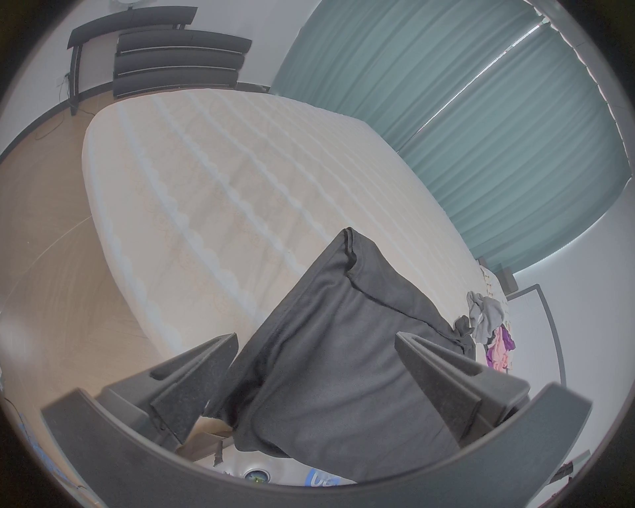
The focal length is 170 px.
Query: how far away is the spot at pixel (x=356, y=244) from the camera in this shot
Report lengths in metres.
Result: The depth is 0.283 m.
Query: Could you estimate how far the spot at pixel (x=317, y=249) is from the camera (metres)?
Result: About 0.243 m.
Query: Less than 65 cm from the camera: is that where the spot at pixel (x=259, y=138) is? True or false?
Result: true
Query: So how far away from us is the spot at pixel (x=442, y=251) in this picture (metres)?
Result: Roughly 0.569 m.
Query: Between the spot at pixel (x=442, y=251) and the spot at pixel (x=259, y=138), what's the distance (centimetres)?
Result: Just about 69.5 cm.
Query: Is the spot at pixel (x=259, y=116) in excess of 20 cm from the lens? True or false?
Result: true
